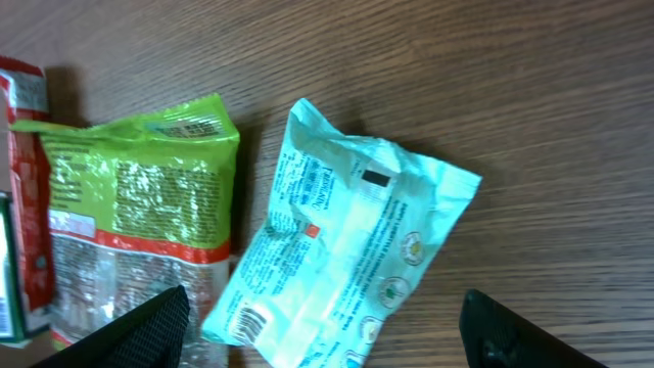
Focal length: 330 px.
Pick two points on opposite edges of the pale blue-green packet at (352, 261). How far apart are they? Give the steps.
Physical span ≈ 7.0 cm
Edge pixels: (265, 223), (414, 289)
Span in the image = √((414 - 265)² + (289 - 223)²) = 163 px
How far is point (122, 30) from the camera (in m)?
0.198
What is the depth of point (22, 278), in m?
0.200
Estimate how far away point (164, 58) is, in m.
0.190
